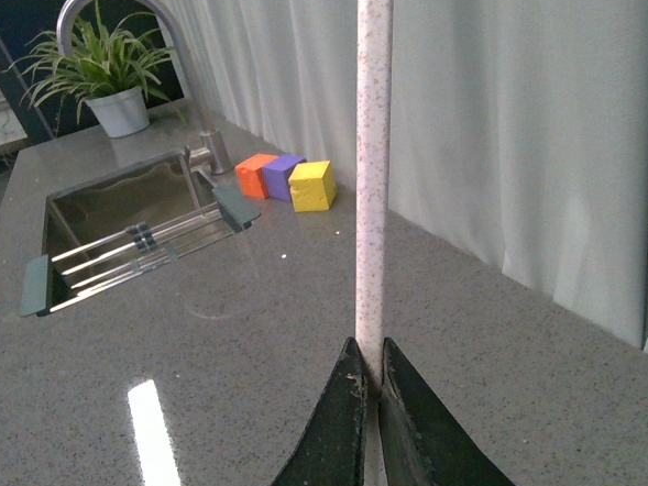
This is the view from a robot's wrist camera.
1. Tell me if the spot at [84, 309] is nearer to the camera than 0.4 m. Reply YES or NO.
NO.
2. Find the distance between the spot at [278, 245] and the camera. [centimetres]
66.5 cm.
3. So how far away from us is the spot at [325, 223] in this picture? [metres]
0.689 m.
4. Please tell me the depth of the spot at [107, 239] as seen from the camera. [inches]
32.0 in.
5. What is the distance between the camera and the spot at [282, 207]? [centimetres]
77.5 cm.
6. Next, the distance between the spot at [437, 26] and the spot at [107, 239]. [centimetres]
67.0 cm.
